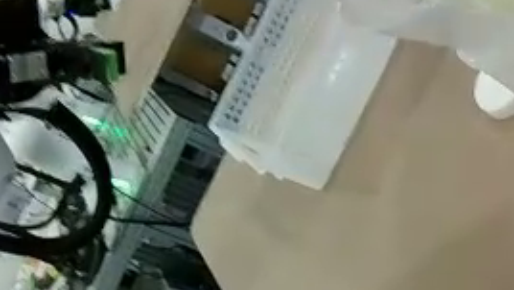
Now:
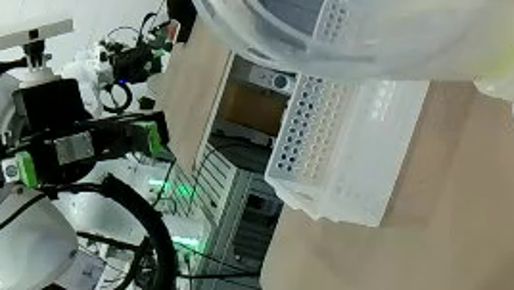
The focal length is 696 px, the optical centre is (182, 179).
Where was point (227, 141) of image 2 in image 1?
[169, 88]
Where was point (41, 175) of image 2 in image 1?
out of view
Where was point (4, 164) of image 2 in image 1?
out of view
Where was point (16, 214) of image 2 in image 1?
out of view
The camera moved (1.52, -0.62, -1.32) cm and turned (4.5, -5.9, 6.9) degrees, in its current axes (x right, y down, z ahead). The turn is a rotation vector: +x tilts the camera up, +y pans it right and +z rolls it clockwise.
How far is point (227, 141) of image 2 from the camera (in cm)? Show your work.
Match in image 1: (169, 88)
Lens distortion: small
Corrected for the turn = (169, 88) rotated by (-4.5, 5.9, -6.9) degrees = (233, 141)
Disparity in x = 233 − 227 = 6 px, too small to triangulate
Estimated depth ≈ 224.4 cm
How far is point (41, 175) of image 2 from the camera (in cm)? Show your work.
Match in image 1: out of view, so can't triangulate
Estimated depth ≈ 54.2 cm
